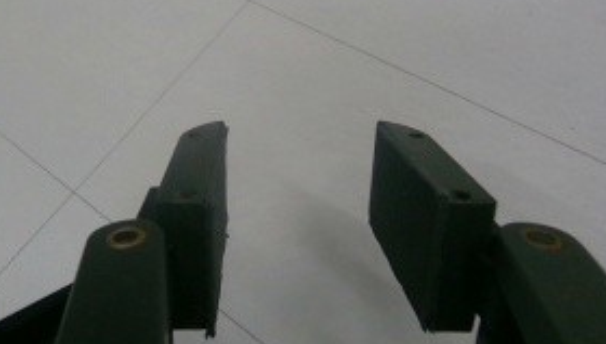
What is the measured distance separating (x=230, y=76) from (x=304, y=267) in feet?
0.228

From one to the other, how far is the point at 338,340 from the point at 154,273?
7.7 centimetres

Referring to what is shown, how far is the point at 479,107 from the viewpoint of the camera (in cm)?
15.1

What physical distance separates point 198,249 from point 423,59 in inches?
4.47

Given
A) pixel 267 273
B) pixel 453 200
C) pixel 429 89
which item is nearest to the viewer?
pixel 453 200

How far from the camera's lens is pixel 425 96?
15.3 centimetres

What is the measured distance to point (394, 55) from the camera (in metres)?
0.160

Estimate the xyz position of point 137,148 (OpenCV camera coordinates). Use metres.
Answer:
(-0.055, -0.008, 0.150)

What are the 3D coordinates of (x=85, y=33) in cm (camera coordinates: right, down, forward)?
(-8.4, -5.4, 17.1)

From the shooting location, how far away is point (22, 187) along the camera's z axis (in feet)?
0.482

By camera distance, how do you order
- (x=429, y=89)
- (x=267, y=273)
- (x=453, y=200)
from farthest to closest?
(x=429, y=89) > (x=267, y=273) > (x=453, y=200)

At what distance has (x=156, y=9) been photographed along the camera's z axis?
0.572 feet

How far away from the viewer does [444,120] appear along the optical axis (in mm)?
150

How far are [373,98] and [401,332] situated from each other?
7.0 centimetres

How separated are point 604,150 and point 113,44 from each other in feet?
0.542

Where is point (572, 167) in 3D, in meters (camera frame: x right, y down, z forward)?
(0.076, -0.002, 0.142)

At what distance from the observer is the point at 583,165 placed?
0.142m

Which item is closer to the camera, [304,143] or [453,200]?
[453,200]

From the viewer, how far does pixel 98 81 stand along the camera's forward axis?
162 mm

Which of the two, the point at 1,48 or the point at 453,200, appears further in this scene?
the point at 1,48

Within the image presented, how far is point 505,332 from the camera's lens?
72 mm

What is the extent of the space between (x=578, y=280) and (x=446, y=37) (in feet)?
0.375
